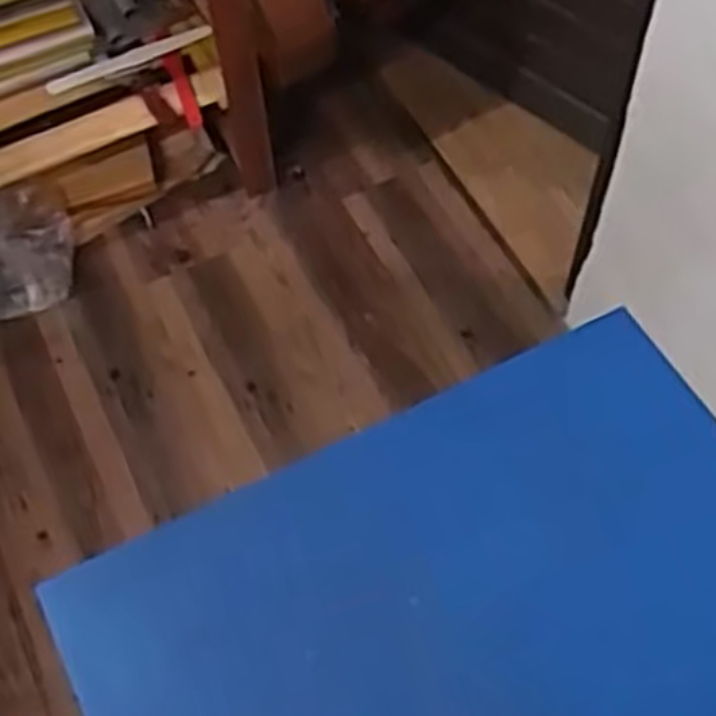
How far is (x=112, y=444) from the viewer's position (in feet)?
5.66

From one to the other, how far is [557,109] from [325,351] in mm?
704

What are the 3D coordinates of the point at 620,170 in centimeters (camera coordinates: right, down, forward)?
(34.6, -25.0, 143.7)

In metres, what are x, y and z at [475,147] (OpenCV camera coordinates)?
(0.227, -0.413, 2.100)

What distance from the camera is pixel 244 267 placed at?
5.892ft

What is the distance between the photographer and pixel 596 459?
88.2 centimetres

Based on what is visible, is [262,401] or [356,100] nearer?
[262,401]

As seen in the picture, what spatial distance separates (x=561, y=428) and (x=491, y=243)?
1113 mm

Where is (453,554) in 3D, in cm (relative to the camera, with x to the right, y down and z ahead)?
(7.4, 15.3, 86.2)

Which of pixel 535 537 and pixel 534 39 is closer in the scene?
pixel 535 537

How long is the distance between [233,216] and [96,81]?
34.8 centimetres

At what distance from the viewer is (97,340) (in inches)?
71.45

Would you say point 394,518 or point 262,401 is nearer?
point 394,518

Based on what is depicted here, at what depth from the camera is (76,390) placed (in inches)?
69.26

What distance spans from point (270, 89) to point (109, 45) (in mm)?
272

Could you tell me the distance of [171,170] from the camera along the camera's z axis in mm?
1916

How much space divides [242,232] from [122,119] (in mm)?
364

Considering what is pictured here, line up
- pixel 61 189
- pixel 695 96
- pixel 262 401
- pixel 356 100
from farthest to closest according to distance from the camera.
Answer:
pixel 356 100, pixel 61 189, pixel 262 401, pixel 695 96

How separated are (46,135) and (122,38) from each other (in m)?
0.21

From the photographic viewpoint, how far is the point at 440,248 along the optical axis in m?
1.92

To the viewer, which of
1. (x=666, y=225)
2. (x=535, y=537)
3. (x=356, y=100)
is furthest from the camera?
(x=356, y=100)

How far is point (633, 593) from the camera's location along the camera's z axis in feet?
3.04

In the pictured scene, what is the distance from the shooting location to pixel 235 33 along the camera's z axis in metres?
1.66
